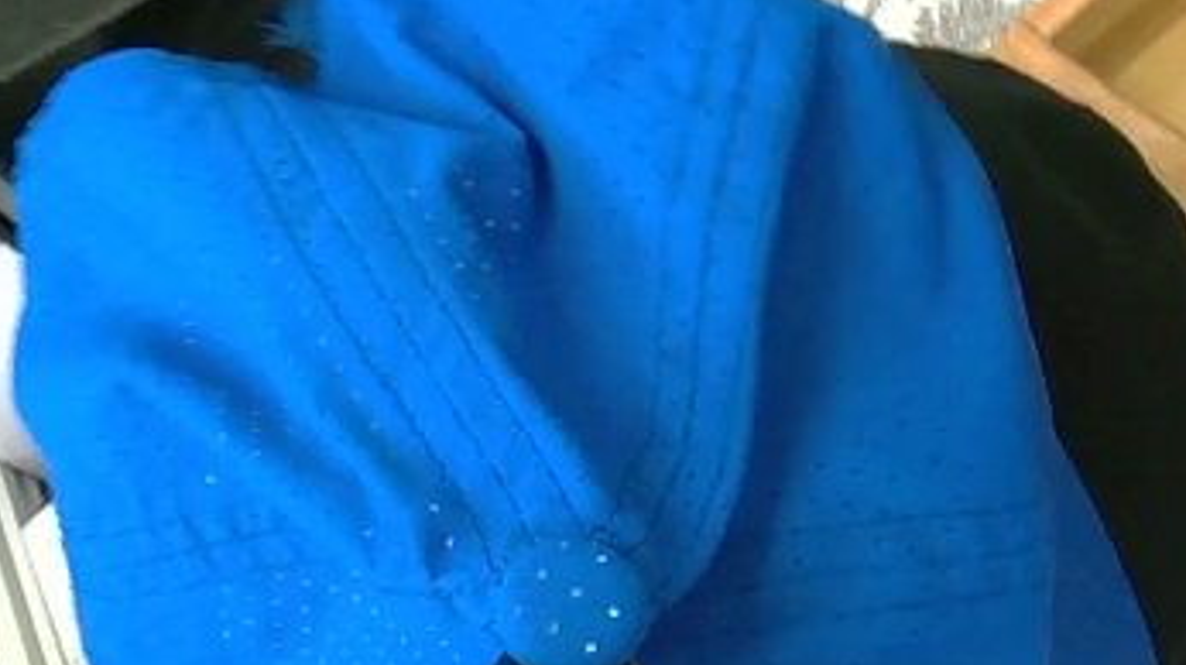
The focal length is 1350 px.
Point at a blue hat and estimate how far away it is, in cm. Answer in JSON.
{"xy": [574, 341], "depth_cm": 15.5}
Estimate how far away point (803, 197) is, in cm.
16.5
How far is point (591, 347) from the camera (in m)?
0.15
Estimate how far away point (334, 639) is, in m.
0.15
